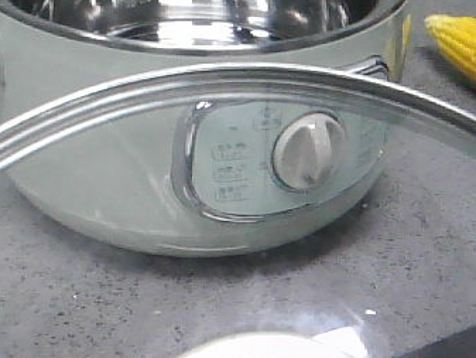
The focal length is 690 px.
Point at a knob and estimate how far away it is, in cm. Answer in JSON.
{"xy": [308, 152], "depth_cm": 32.9}
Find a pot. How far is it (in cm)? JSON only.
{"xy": [246, 177], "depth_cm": 33.4}
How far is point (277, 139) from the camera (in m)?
0.32
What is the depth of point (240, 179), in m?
0.33
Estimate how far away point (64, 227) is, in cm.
41.4
